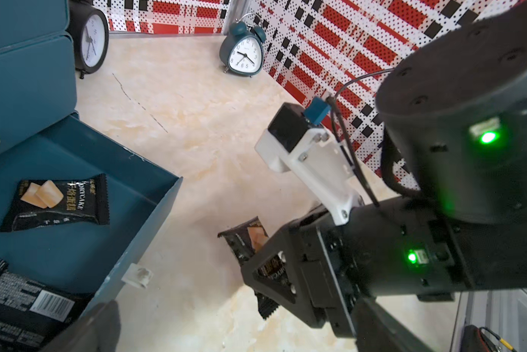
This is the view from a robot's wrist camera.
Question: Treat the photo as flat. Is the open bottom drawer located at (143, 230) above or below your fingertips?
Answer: above

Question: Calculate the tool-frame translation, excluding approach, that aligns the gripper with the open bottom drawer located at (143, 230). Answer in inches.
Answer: 3.0 in left / 2.0 in down

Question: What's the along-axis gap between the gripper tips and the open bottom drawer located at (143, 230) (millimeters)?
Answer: 108 mm

